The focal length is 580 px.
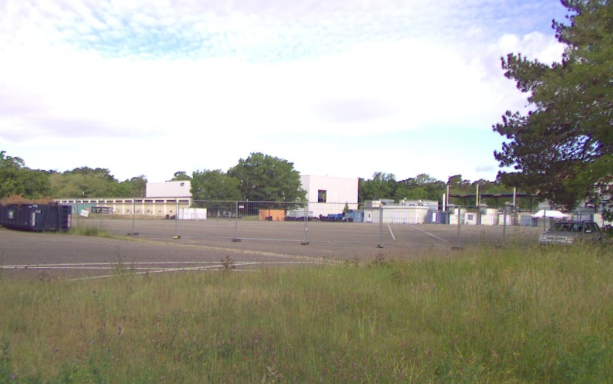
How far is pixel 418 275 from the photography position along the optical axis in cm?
956

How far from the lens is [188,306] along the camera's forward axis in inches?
257

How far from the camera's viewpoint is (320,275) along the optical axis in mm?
9067

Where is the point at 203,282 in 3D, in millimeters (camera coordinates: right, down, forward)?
(-1557, 1302, 8575)

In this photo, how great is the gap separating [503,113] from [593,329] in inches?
1105

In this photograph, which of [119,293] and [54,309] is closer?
[54,309]

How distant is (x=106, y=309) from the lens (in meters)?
5.97

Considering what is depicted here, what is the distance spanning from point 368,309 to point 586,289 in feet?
9.10

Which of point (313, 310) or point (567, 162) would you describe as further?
point (567, 162)

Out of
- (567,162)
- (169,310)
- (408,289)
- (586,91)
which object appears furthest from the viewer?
(567,162)

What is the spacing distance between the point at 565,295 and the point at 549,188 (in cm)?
2683

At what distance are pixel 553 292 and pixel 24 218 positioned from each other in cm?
2995

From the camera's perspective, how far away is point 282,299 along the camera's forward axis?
751 cm

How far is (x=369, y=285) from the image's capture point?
9.11 metres

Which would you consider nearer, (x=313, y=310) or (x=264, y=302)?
(x=313, y=310)

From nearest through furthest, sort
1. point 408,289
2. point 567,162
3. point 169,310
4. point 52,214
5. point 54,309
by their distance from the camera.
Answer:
point 54,309 < point 169,310 < point 408,289 < point 52,214 < point 567,162

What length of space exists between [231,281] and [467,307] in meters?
3.21

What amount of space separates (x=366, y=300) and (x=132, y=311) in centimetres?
309

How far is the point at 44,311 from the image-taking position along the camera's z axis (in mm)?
5897

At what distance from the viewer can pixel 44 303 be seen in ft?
20.4

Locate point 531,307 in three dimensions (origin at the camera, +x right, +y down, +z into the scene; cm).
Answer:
(241, 123, 677)

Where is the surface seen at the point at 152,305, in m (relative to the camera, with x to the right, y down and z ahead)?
(-1.73, 1.22, 6.33)

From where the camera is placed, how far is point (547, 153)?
106 feet
